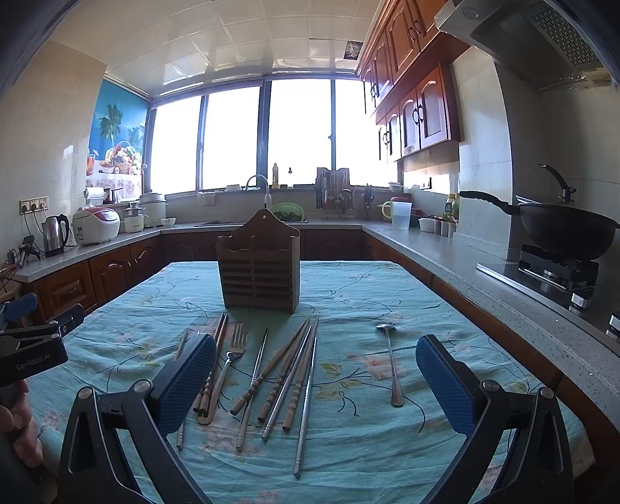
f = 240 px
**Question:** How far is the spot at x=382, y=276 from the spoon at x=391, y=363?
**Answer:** About 35.5 cm.

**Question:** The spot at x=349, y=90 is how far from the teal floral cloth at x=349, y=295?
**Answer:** Around 212.7 cm, point to point.

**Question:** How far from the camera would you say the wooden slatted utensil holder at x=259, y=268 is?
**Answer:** Maybe 39.5 cm.

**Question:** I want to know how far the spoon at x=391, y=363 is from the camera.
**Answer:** I'd say 26.6 cm.

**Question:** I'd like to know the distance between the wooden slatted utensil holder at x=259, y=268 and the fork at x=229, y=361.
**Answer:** 17.3 cm

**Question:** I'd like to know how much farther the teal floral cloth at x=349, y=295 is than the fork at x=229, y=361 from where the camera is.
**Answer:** The teal floral cloth at x=349, y=295 is 22.1 cm farther back.

